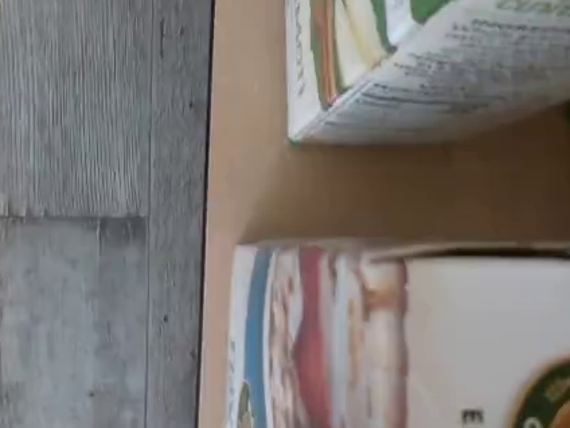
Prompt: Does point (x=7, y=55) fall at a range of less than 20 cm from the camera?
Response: No.

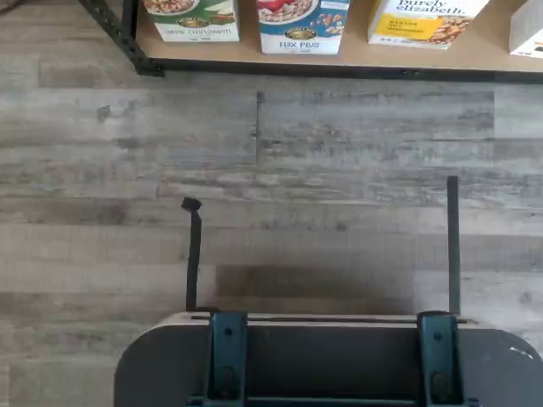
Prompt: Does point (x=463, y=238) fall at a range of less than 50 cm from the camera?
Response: No.

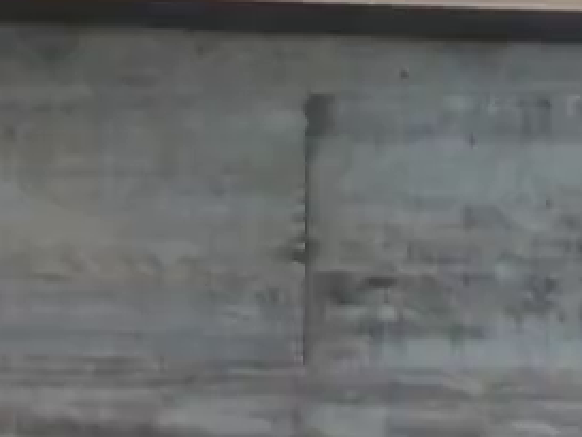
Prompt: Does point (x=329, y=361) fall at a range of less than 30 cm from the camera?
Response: No.

